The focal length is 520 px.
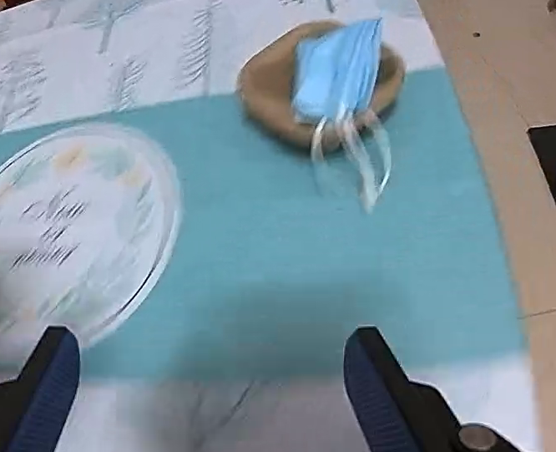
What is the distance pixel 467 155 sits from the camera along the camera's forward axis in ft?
1.09

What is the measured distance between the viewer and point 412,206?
0.32 meters

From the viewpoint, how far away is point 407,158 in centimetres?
34.0

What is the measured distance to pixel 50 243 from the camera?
1.147ft

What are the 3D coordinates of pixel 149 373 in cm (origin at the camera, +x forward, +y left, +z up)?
(28.8, 7.5, -8.8)

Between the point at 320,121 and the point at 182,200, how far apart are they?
0.370 feet

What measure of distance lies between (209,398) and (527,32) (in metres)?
1.47

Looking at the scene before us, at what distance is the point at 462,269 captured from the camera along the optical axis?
0.961 ft

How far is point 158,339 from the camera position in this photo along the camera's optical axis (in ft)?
0.98

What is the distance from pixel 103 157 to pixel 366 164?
0.662 ft

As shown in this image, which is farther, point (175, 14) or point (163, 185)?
point (175, 14)

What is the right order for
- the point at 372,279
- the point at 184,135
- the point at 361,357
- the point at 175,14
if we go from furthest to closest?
the point at 175,14 > the point at 184,135 > the point at 372,279 > the point at 361,357

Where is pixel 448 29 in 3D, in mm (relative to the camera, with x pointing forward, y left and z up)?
(1369, -515, 563)

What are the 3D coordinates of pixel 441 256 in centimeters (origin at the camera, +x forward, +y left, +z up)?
(30.0, -9.9, -1.9)

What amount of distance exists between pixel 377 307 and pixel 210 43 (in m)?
0.28

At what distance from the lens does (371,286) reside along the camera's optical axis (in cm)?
29.8

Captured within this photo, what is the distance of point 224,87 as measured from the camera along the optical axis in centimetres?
40.3

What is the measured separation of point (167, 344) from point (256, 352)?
5.5cm

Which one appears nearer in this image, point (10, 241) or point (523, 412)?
point (523, 412)

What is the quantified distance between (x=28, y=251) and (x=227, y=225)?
0.15 m

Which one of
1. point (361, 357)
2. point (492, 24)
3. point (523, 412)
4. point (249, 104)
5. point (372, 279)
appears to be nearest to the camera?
point (361, 357)

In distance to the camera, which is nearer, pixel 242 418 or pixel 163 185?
pixel 242 418

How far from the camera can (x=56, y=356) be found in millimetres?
104
